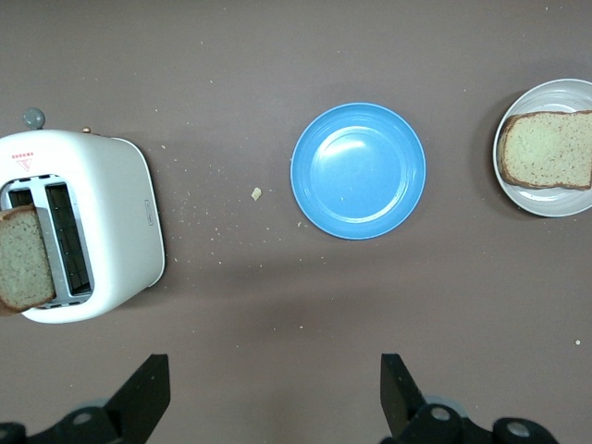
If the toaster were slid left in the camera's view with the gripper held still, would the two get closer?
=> no
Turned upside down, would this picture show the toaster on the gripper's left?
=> no
